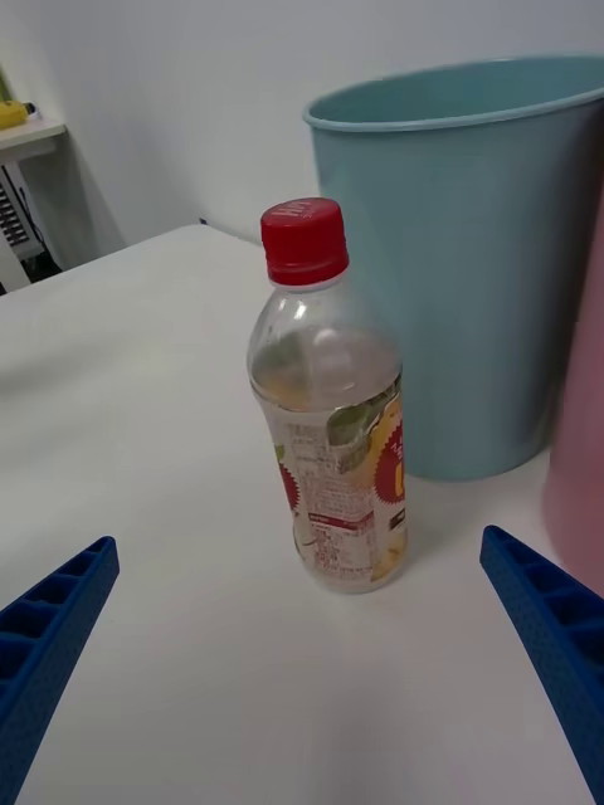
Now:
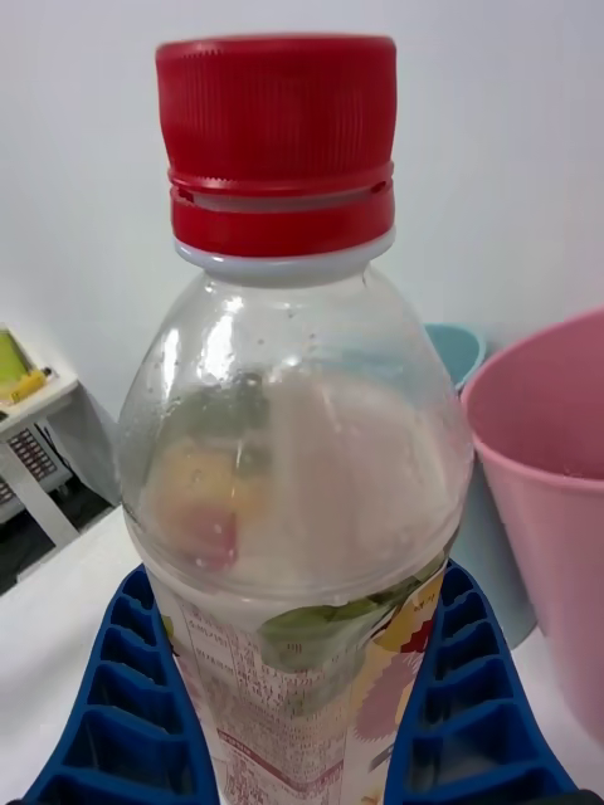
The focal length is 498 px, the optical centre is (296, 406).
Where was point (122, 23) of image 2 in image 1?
out of view
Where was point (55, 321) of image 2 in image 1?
[47, 30]
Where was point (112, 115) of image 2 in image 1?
out of view
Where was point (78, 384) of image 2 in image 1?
[65, 130]
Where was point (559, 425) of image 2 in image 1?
out of view
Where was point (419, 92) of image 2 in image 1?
out of view
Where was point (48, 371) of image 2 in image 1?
[31, 108]
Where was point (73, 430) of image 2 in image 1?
[52, 195]
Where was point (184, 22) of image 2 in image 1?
out of view
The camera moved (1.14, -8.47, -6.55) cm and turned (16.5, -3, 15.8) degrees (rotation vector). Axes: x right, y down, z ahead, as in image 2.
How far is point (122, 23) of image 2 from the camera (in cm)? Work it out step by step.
In image 1: out of view, so can't triangulate
Depth ~ 46.4 cm
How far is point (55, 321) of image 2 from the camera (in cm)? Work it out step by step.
In image 1: (47, 30)
Lens distortion: too large to triangulate
Depth ~ 131.1 cm
